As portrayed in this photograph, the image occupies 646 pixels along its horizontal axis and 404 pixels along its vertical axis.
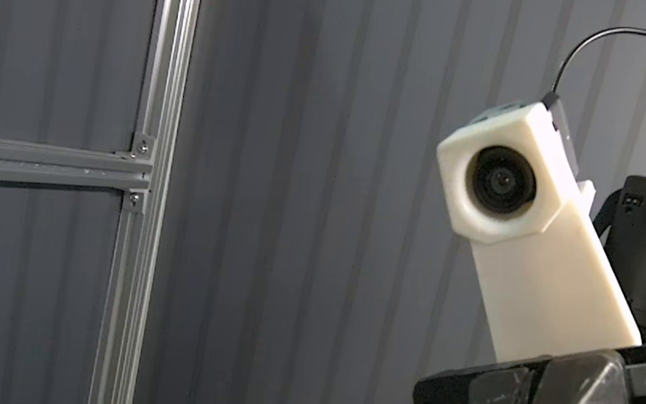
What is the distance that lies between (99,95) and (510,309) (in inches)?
25.21

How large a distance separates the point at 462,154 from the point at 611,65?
542 millimetres

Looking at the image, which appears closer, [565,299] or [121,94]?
[565,299]

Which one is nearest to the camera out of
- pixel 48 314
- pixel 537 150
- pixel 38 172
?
pixel 537 150

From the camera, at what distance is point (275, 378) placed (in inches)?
29.74

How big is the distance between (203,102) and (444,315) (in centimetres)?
39.0

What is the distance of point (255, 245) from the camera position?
76.1cm

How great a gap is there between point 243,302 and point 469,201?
2.062 ft

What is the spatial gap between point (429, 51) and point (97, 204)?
1.403 feet

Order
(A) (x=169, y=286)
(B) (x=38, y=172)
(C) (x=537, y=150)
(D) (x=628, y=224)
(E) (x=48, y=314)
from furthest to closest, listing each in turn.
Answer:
(A) (x=169, y=286)
(E) (x=48, y=314)
(B) (x=38, y=172)
(D) (x=628, y=224)
(C) (x=537, y=150)

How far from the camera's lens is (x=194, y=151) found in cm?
78.7

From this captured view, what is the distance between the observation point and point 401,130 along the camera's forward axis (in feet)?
2.269

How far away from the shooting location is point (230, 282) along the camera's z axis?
77.5 centimetres

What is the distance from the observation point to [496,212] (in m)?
0.165

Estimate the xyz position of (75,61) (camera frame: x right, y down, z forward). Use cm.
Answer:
(-23.7, -12.6, 68.8)

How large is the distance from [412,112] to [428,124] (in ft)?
0.077

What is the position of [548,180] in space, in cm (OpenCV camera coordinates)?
(6.5, -0.7, 15.3)

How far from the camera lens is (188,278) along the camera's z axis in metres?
0.796

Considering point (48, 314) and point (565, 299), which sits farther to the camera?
point (48, 314)

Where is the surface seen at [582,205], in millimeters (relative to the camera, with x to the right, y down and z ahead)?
(78, 0, 157)

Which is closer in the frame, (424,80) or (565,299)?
(565,299)

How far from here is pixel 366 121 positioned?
2.321 ft

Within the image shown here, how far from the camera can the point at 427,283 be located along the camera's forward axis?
0.682 meters
